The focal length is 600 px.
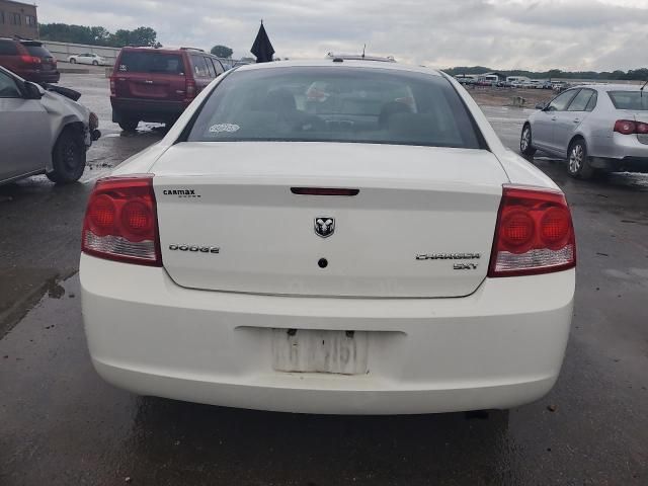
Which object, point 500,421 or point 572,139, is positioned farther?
point 572,139

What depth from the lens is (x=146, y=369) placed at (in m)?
2.20

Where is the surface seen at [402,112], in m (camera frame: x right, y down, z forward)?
(0.40, -0.66, 3.02)

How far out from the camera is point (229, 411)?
2775 mm

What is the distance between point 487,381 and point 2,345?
8.90 feet

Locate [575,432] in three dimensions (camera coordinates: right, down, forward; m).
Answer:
(1.15, 0.87, 2.73)

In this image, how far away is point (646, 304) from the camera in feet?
14.6

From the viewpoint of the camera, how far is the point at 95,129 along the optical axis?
9.30 meters

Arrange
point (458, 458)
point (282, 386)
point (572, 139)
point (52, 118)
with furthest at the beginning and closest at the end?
1. point (572, 139)
2. point (52, 118)
3. point (458, 458)
4. point (282, 386)

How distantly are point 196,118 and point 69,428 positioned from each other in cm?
157

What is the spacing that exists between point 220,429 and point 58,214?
4.51 m

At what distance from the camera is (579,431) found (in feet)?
9.00

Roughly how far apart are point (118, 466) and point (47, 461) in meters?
0.29

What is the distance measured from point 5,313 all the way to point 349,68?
266cm

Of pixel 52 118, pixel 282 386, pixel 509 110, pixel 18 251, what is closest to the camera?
pixel 282 386

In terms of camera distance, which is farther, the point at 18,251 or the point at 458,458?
the point at 18,251

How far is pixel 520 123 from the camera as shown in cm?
2183

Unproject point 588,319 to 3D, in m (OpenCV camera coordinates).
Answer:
(1.80, 0.52, 4.06)

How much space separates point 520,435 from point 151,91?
41.3 ft

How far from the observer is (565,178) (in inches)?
398

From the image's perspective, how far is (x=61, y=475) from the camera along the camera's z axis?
2322 mm

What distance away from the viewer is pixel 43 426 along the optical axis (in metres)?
2.63

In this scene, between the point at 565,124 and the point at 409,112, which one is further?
the point at 565,124
